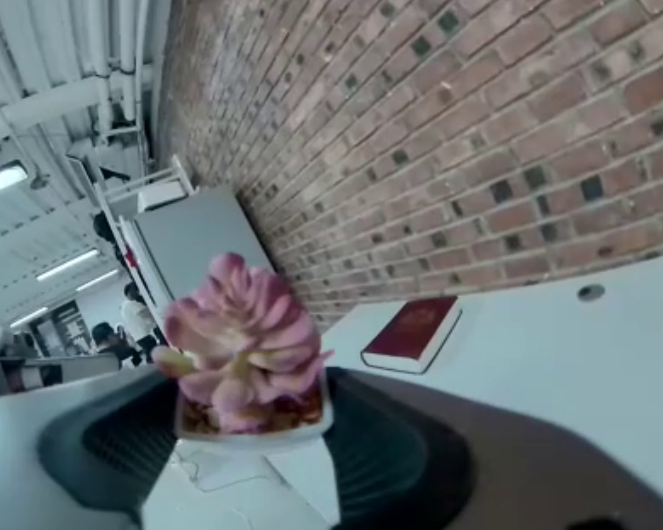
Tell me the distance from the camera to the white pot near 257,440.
3.1 in
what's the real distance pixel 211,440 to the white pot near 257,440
0.6 in
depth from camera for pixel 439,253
27.9 in
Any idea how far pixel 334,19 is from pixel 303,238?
31.1 in
